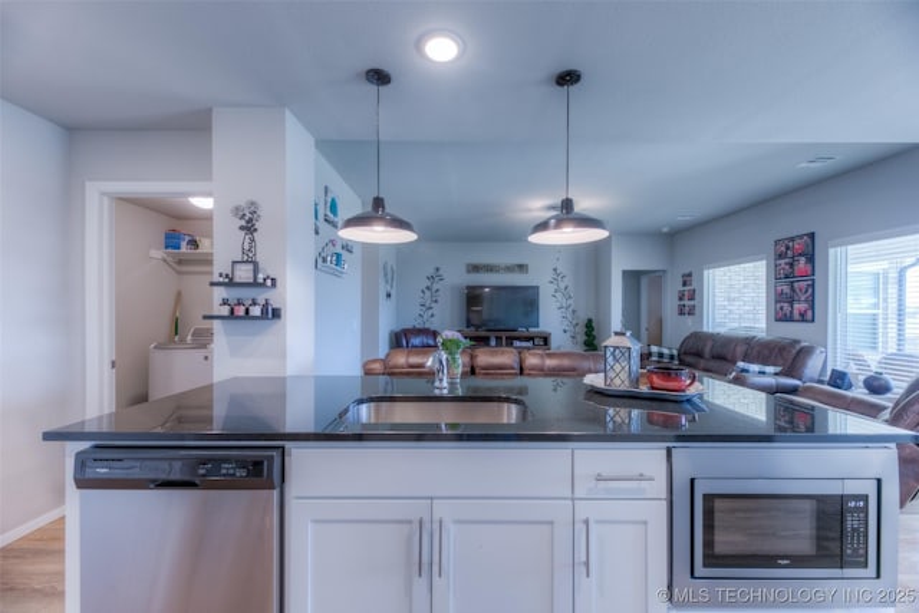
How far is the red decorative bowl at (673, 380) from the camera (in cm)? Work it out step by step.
Edge pixels: (646, 377), (695, 380)
Real size: about 19.1 cm
Size in pixels = sqrt((695 - 646)^2 + (380 - 377)^2) = 49 px
Focal length: about 390 px
Depth = focal length * real size / size in pixels = 390 * 19.1 / 49 = 152.0 cm
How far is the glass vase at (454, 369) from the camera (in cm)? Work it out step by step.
Edge pixels: (455, 352), (457, 383)
Real size: about 14.5 cm
Size in pixels = sqrt((457 - 455)^2 + (383 - 352)^2) = 31 px
Depth = focal length * real size / size in pixels = 390 * 14.5 / 31 = 182.4 cm
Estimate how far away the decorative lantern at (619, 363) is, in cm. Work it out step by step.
Edge pixels: (621, 330), (621, 389)
Real size: about 24.3 cm
Size in pixels = 389 - 330 = 59 px
Depth = focal length * real size / size in pixels = 390 * 24.3 / 59 = 160.6 cm
